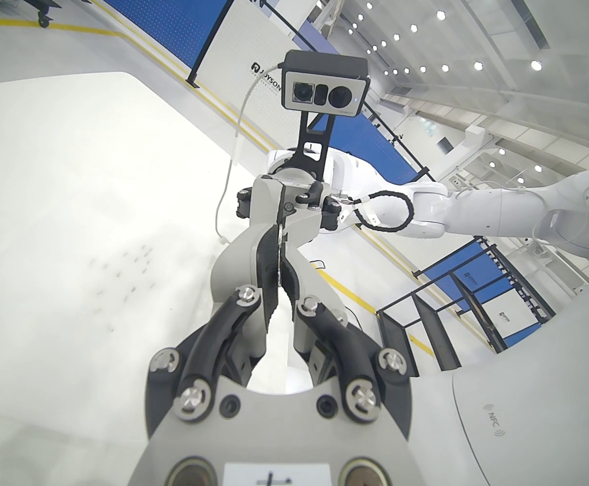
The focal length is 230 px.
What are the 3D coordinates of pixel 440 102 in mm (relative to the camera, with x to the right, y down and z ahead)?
(3502, -3353, 5515)

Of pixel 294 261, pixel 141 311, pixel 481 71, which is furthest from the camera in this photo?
pixel 481 71

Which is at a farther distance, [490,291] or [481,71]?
[481,71]

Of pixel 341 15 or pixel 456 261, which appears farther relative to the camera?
pixel 341 15

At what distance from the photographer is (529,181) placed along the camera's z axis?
448.7cm

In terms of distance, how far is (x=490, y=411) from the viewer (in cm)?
29.2

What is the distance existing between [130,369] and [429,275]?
15.049 feet

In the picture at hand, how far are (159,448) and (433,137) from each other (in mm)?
6631

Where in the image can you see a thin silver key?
(279, 258)

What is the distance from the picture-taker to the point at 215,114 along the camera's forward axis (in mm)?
2690

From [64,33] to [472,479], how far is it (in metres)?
3.181

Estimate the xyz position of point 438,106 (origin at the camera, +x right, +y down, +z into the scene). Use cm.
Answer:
(344.8, -326.4, 553.3)

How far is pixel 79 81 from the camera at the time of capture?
1.282ft

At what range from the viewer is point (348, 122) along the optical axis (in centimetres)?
285.5

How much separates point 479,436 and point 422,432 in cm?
7.4

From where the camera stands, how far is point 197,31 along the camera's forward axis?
239.8 centimetres

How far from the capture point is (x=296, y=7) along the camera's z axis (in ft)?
13.272

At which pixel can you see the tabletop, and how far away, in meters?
(127,267), 0.271 meters

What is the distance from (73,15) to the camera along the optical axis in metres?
1.806
